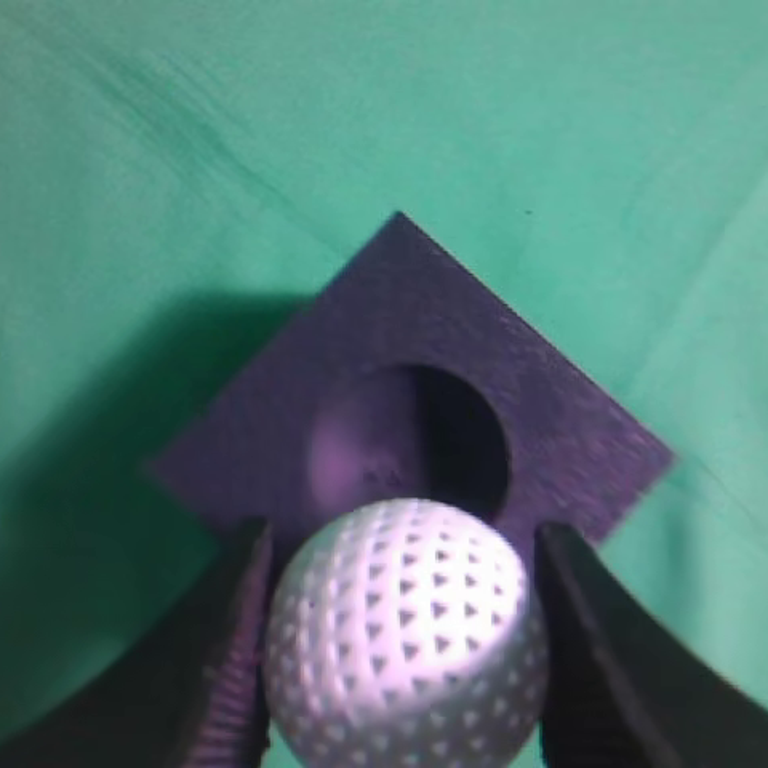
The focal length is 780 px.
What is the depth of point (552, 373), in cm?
17.0
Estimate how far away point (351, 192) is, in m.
0.269
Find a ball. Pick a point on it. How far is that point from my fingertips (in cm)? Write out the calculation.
Where the fingertips would meet: pixel (400, 519), depth ≈ 12.1 cm
Ball: pixel (408, 637), depth ≈ 9.4 cm
Forward = object depth − fingertip depth = 9.4 − 12.1 = -2.7 cm
Right of the fingertips ≈ 0.1 cm
Down from the fingertips ≈ 0.8 cm
Distance = √(forward² + right² + down²) = √((-2.7)² + 0.1² + 0.8²) = 2.8 cm
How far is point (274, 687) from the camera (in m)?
0.095
